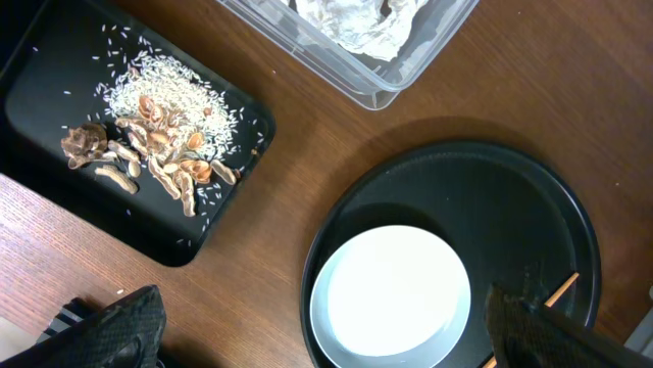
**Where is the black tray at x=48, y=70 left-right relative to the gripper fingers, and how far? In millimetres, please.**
left 279

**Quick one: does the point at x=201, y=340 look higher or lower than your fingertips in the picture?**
lower

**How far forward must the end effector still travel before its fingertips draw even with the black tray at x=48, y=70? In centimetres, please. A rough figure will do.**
27

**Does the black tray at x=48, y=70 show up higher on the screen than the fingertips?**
yes

